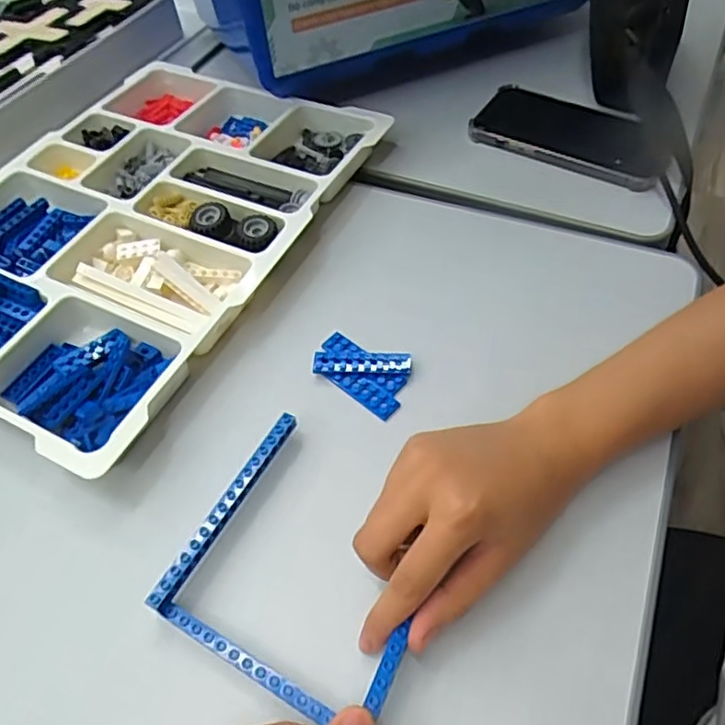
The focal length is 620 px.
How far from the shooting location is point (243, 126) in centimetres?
57.6

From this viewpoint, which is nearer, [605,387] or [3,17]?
[605,387]

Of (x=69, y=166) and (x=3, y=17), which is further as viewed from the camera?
(x=3, y=17)

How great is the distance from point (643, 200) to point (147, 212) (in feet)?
1.299

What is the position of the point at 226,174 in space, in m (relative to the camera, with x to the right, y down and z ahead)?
(-0.112, -0.156, 0.515)

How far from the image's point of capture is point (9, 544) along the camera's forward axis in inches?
14.61

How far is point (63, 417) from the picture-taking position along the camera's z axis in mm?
379

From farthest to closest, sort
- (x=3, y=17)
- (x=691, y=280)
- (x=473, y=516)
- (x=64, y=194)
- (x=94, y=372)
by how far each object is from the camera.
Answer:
1. (x=3, y=17)
2. (x=64, y=194)
3. (x=691, y=280)
4. (x=94, y=372)
5. (x=473, y=516)

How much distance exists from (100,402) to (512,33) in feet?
1.683

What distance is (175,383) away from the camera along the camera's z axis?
401 mm

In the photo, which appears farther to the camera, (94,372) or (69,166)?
(69,166)

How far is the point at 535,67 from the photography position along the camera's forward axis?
25.41 inches

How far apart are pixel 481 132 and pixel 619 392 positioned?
0.294 m

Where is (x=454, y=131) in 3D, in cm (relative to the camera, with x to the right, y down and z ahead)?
(8.5, -21.5, 57.7)

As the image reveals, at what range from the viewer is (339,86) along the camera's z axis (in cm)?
55.1

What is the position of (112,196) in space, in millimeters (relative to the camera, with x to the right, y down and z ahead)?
(-199, -132, 495)

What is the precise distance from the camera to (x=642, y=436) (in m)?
0.355

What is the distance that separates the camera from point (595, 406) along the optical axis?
34.7cm

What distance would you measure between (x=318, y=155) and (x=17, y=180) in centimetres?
24.7

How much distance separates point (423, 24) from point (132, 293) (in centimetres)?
35.3

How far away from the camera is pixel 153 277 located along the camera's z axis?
443mm

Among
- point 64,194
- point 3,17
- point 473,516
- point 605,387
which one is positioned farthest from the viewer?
point 3,17

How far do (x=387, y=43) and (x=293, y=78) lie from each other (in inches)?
3.84
